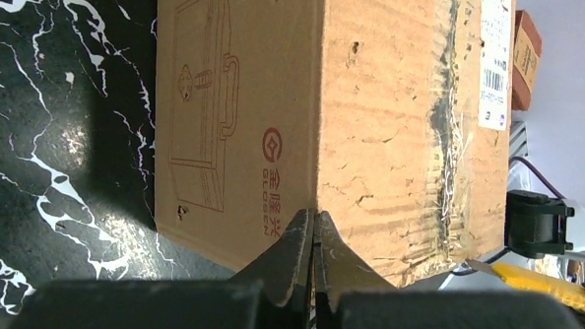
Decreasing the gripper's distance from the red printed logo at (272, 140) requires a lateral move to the left.
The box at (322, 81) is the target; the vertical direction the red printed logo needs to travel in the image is up.
